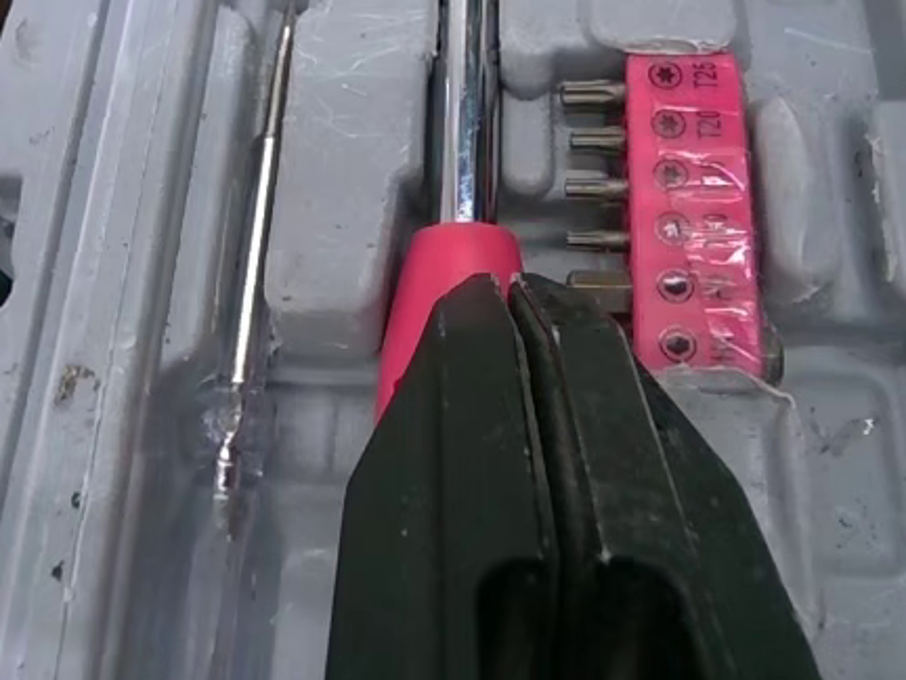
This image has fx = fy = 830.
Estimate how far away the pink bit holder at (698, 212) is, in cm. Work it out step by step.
Actual span ~ 1.7 cm
Endpoints: (627, 215), (753, 210)
Apparent span = sqrt((753 - 627)**2 + (215 - 210)**2) = 126 px
Depth = focal length * actual span / apparent span = 830 * 1.7 / 126 = 11.2 cm
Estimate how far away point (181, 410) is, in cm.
10.5
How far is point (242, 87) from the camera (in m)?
0.120
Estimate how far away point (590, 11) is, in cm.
12.0
